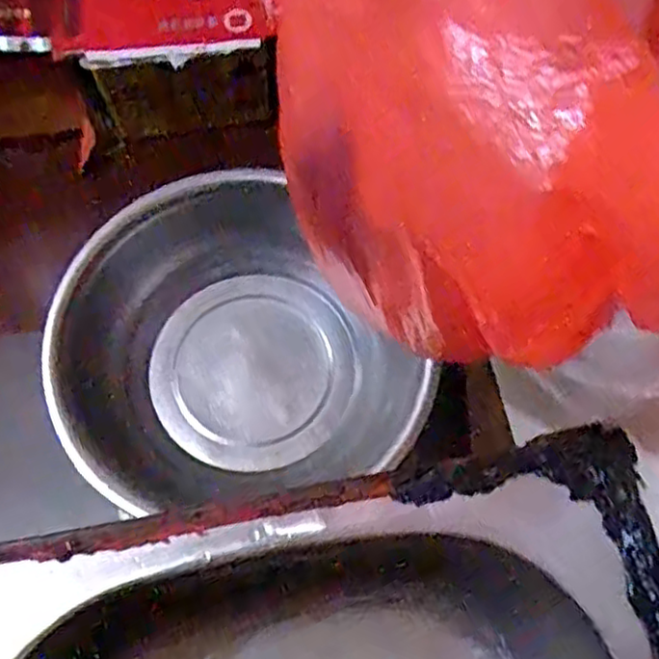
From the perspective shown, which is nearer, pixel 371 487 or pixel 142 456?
pixel 371 487

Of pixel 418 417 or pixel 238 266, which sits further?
pixel 238 266

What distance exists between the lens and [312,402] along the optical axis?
0.695 m

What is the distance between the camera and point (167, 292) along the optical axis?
0.723 meters

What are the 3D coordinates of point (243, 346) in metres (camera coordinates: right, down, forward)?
(-0.088, 0.017, 0.703)

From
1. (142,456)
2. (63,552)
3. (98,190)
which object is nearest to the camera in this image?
(63,552)

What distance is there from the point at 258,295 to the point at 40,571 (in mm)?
426

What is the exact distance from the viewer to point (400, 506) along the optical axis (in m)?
0.369

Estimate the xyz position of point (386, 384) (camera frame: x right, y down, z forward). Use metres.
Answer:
(0.058, 0.056, 0.698)

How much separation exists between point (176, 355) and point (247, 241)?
0.141m

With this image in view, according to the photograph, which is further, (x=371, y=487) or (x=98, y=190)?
(x=98, y=190)

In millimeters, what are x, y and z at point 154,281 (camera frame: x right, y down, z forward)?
(-179, -49, 710)

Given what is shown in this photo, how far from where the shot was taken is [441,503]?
369 mm

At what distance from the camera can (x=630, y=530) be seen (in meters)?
0.359

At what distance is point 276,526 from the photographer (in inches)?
14.18

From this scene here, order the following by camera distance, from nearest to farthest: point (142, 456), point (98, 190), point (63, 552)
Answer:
point (63, 552) < point (98, 190) < point (142, 456)

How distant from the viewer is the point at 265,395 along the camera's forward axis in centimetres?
69.0

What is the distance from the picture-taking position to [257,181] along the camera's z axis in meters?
0.703

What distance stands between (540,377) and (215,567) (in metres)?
0.300

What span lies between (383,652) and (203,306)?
40.2cm

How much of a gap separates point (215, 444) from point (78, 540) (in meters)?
0.334

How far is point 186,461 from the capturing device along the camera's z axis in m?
0.689

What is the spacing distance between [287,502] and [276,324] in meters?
0.365
